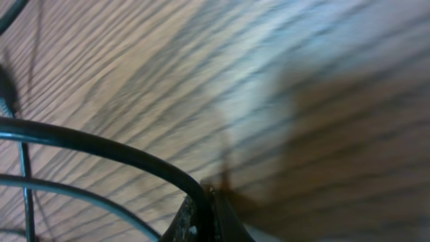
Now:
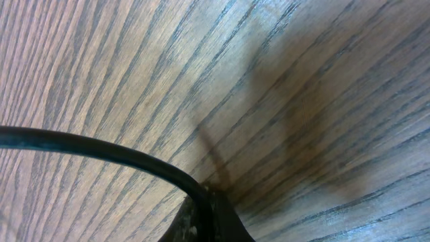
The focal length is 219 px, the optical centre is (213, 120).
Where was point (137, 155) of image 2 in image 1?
on the gripper
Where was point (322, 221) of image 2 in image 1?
out of view
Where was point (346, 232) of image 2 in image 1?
out of view
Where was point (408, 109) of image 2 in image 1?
out of view
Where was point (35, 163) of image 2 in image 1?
[135, 77]
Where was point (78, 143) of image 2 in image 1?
on the gripper
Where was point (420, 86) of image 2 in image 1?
out of view
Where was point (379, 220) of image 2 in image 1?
out of view
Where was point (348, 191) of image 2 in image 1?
out of view
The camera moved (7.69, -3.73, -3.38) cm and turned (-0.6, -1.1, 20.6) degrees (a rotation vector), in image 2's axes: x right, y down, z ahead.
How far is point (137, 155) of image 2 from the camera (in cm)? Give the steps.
Match in image 1: it moves with the camera, so can't triangulate
Depth ≈ 6.5 cm
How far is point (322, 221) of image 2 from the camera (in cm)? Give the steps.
Match in image 1: out of view, so can't triangulate
Depth ≈ 8.3 cm
